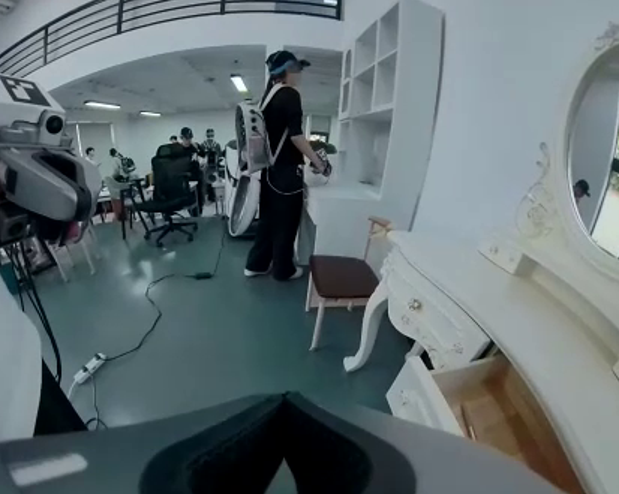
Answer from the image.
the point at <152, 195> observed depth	244 centimetres
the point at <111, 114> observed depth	368 centimetres
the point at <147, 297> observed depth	143 centimetres
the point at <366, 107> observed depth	158 centimetres
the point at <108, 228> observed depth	268 centimetres
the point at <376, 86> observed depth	128 centimetres
